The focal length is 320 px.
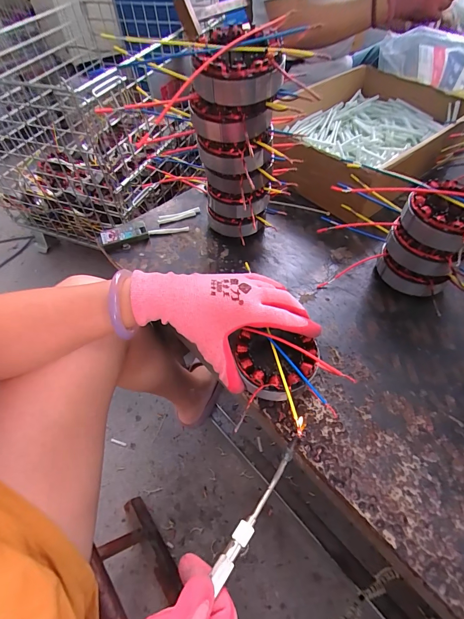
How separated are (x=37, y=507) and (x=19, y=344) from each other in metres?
0.175

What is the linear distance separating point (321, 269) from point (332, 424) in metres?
0.208

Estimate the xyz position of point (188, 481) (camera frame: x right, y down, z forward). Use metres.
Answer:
(-0.110, 0.431, 0.793)

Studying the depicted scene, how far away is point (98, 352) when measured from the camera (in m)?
0.348

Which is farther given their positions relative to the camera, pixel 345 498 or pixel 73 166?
pixel 73 166

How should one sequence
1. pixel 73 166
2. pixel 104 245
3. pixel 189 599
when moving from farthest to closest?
1. pixel 73 166
2. pixel 104 245
3. pixel 189 599

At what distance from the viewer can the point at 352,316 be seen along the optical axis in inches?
15.36

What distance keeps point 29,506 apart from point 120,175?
1096mm

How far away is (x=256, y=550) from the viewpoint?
2.281 feet

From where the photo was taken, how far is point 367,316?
0.389 meters

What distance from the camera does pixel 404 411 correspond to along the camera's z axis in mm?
321

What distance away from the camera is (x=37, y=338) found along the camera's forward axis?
0.965ft

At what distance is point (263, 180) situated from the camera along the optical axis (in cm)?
39.3

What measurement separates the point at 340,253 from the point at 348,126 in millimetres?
300

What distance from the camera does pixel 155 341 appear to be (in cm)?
46.3

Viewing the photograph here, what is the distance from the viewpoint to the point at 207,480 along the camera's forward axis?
79.0 cm

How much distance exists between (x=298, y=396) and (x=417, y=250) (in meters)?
0.209

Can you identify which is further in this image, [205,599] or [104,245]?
[104,245]

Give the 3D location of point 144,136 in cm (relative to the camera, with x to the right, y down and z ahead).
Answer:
(-31.4, -62.3, 113.6)

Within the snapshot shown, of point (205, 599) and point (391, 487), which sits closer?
point (205, 599)

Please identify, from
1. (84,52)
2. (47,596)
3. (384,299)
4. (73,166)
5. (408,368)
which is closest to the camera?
(47,596)

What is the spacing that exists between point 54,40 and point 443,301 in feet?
7.176

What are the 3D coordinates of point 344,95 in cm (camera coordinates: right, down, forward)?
(22.0, -41.7, 61.5)
